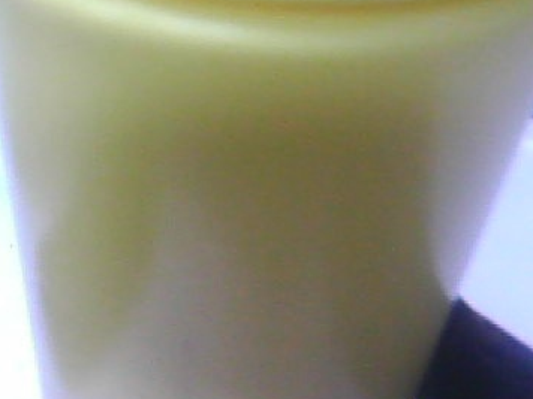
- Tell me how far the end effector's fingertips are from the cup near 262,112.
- The cup near 262,112 is 59 mm away.
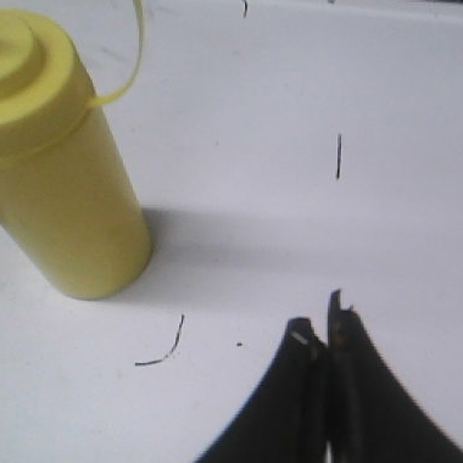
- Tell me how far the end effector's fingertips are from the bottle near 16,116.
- The bottle near 16,116 is 153 mm away.
